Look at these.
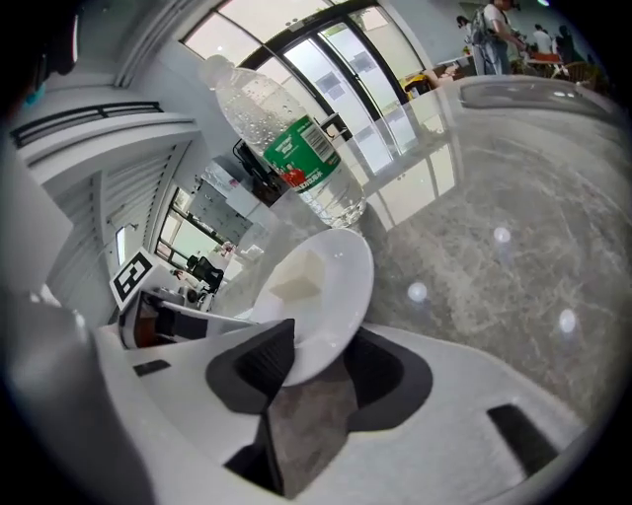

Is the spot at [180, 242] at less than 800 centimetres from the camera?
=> yes
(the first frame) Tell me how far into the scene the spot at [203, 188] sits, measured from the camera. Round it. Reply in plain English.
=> The spot at [203, 188] sits about 243 centimetres away.
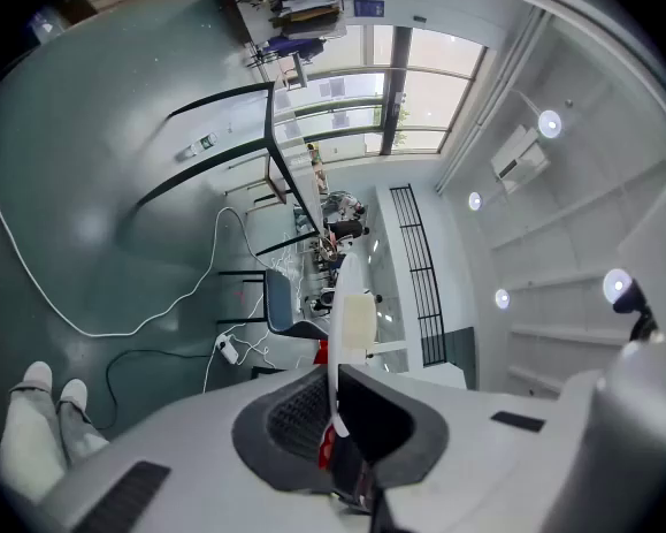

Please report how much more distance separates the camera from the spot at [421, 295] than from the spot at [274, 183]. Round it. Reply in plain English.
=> Roughly 369 centimetres farther from the camera.
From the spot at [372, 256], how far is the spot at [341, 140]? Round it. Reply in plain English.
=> It's about 401 centimetres.
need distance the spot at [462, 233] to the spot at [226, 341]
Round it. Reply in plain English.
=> About 699 centimetres apart.
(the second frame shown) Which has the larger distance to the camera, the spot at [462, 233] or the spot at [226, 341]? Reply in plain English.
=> The spot at [462, 233] sits farther back.
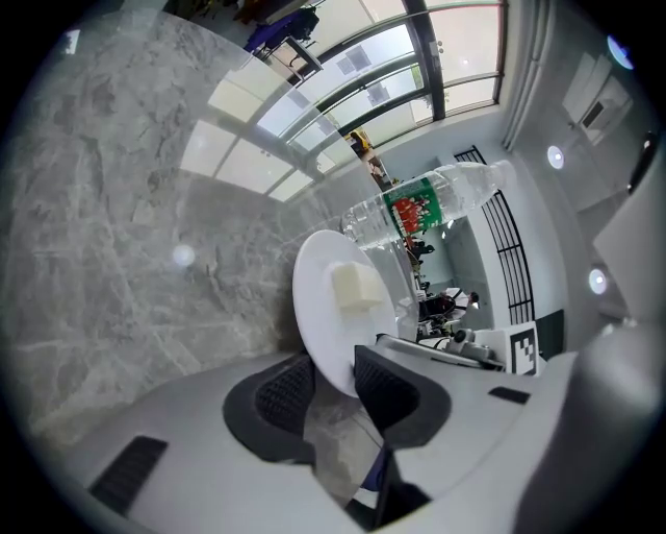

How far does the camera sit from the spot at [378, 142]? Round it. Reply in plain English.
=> 336 centimetres or so.
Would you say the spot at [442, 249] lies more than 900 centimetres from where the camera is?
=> no
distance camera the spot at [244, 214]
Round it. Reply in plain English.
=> That's 9 centimetres.
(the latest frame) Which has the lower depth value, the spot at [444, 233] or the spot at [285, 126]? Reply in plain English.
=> The spot at [285, 126] is in front.
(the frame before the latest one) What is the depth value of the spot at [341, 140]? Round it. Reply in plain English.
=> It's roughly 425 centimetres from the lens.
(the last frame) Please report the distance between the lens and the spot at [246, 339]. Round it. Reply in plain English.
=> 7 centimetres.
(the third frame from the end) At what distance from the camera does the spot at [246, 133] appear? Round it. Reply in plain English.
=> It's about 11 centimetres away.
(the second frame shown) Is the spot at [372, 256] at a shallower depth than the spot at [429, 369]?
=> no
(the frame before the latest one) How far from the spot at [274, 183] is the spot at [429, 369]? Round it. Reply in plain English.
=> I get 588 centimetres.
